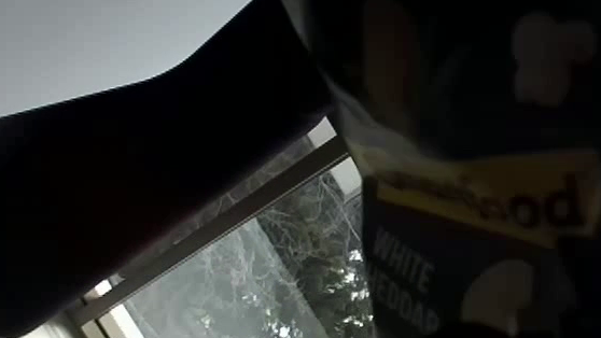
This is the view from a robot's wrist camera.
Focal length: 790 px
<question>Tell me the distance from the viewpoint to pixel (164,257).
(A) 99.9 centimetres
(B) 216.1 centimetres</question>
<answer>(B)</answer>
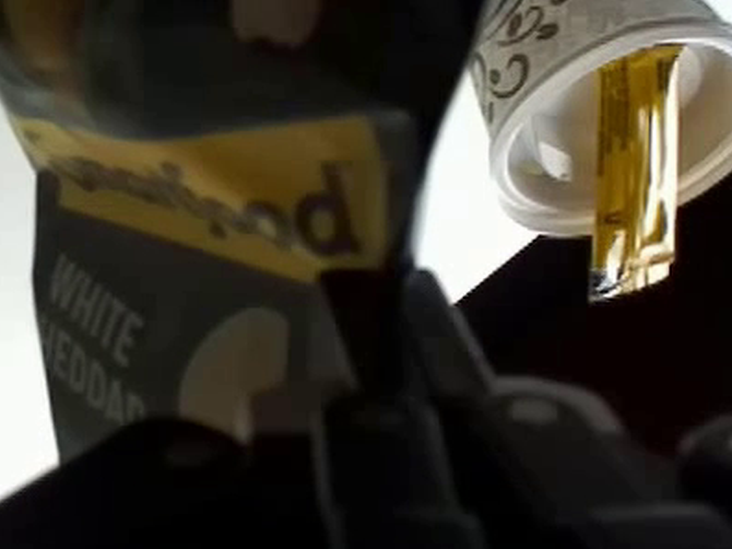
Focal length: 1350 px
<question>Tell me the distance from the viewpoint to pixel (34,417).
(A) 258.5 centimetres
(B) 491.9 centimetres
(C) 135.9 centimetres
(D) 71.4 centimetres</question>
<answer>(D)</answer>
